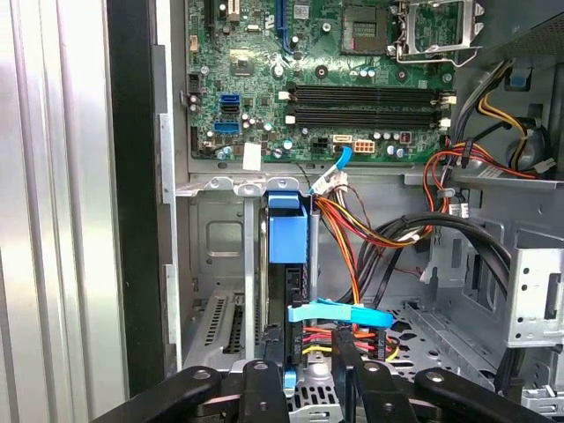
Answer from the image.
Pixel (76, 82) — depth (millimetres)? It's 327 millimetres away.
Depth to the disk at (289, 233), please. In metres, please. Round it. It's 0.20 metres away.
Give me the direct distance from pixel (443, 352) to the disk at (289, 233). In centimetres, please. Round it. Around 18 centimetres, point to point.
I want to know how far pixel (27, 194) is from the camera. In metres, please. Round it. The camera is 0.34 metres from pixel (27, 194).
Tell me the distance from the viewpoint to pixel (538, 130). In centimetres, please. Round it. Looks like 35 centimetres.
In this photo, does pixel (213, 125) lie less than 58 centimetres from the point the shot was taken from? Yes.
